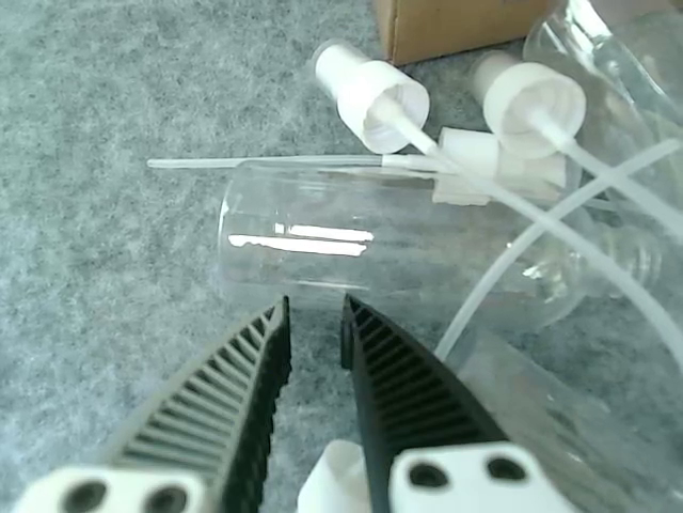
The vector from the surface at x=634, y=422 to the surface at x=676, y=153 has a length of 78 millimetres.
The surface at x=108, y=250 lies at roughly 156 millimetres from the camera.
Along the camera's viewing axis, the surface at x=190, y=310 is 149 millimetres out.
